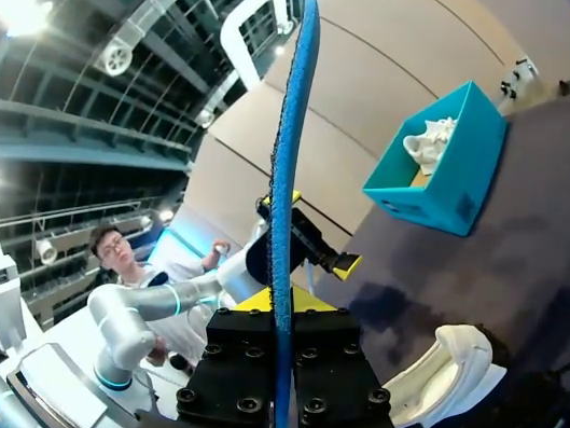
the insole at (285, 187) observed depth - 8.0 cm
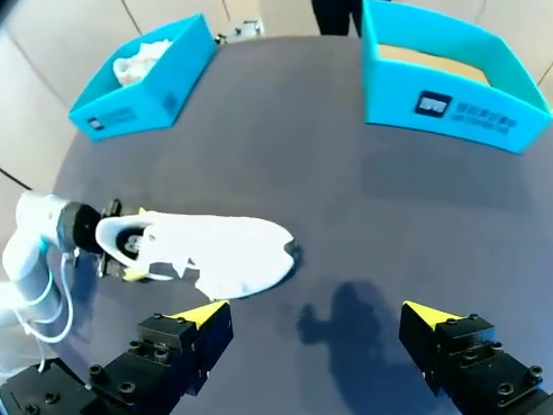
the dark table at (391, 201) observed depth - 32.3 cm
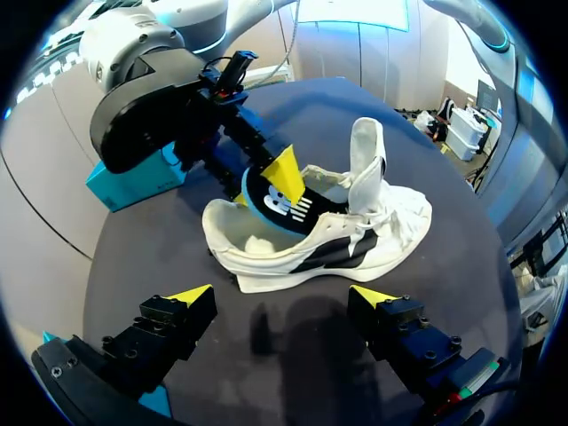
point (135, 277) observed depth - 26.3 cm
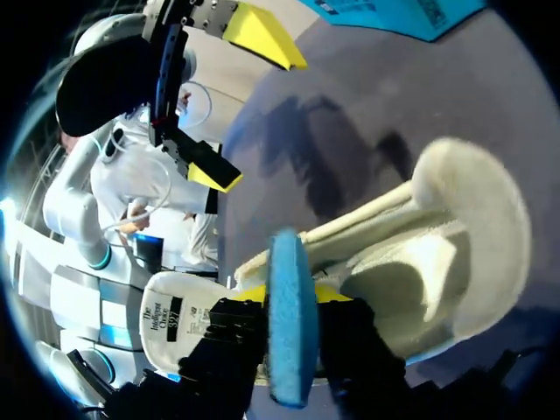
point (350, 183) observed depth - 18.6 cm
